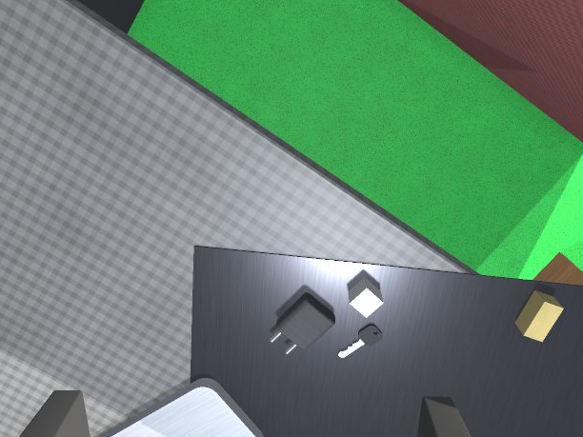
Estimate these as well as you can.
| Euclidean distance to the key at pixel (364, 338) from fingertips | 35 centimetres |
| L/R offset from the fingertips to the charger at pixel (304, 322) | right by 2 centimetres |
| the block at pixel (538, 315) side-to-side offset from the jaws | right by 22 centimetres |
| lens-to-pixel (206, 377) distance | 50 centimetres |
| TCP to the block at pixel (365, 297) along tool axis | 28 centimetres |
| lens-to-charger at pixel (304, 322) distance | 45 centimetres |
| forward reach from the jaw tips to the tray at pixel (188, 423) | 30 centimetres |
